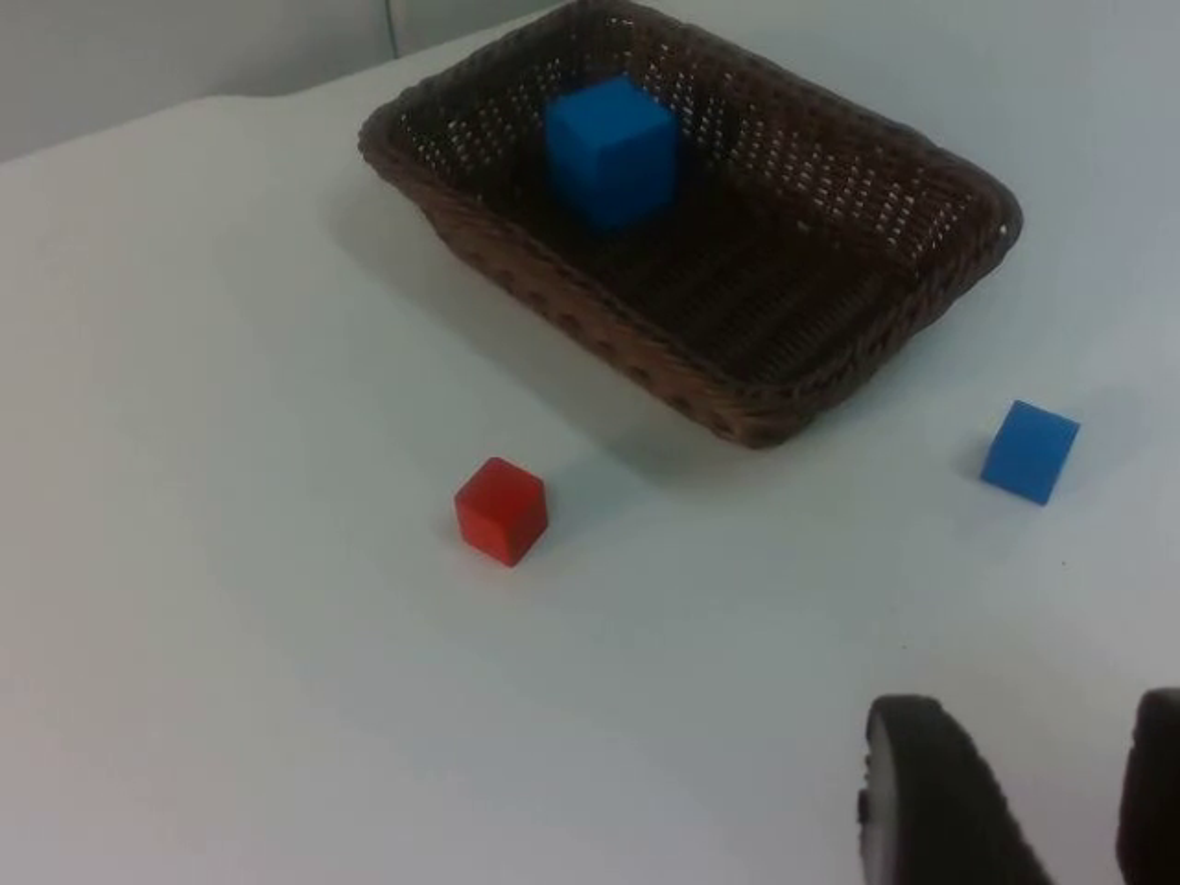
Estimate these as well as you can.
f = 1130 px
Scrolling through this picture from its lower end, which of the big blue block at (609, 133) or the blue cube at (1035, 441) do you come across first?
Answer: the blue cube
If the big blue block at (609, 133) were moved to the other side of the blue cube at (1035, 441), which way would it travel in the picture, left or right?
Answer: right
Centered and lined up on top of the red block at (502, 507), would the big blue block at (609, 133) extend past both ends of it?
Answer: yes
From the viewpoint of someone standing in front of the camera but facing away from the lens, on which side, left or right, does the red block at (502, 507) sit relative to the blue cube at (1035, 441)?
Answer: left
If a robot planned a grasp for the big blue block at (609, 133) assuming it was the size of the red block at (502, 507), would it overestimate or underestimate the object's width?
Answer: underestimate
